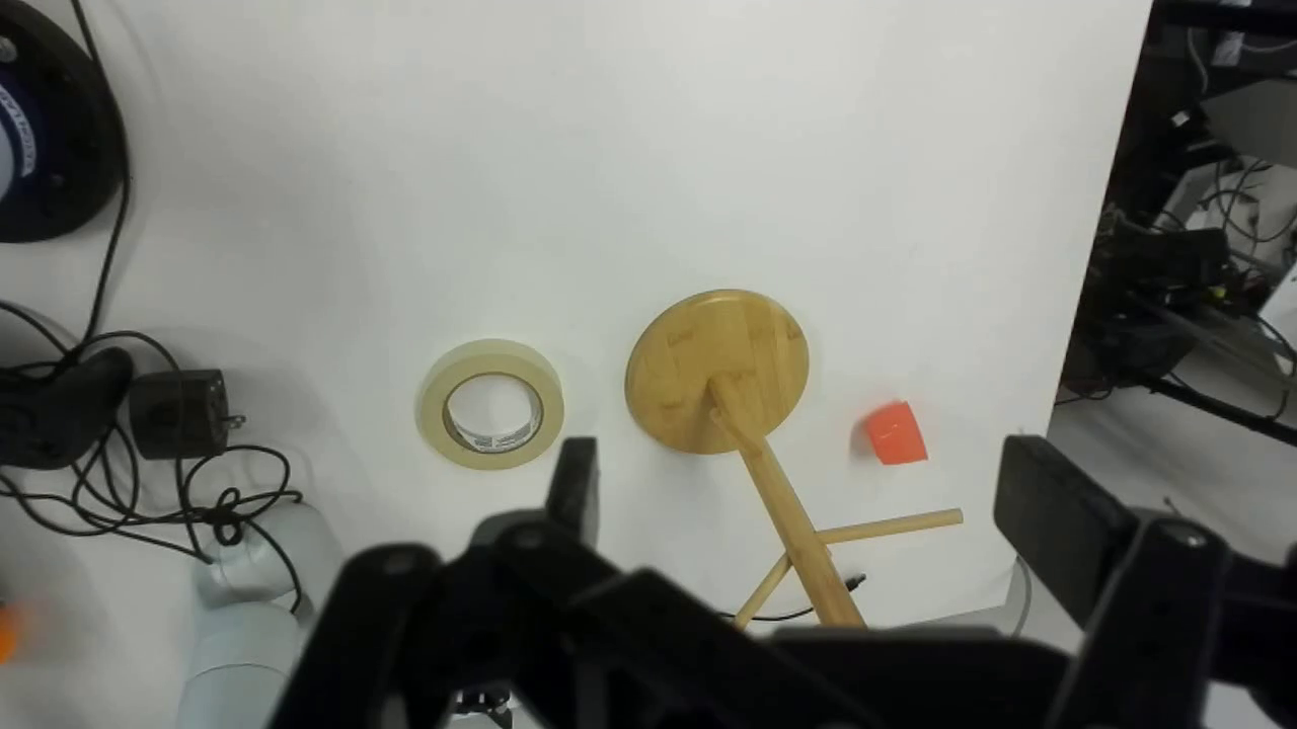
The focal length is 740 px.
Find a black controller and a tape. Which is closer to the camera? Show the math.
Black controller: pixel (56, 411), depth ≈ 51.8 cm
Tape: pixel (479, 357), depth ≈ 59.7 cm
Compare the depths: 51.8 < 59.7
Answer: black controller
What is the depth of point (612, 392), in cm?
65.1
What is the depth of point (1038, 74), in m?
0.57
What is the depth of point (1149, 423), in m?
1.15
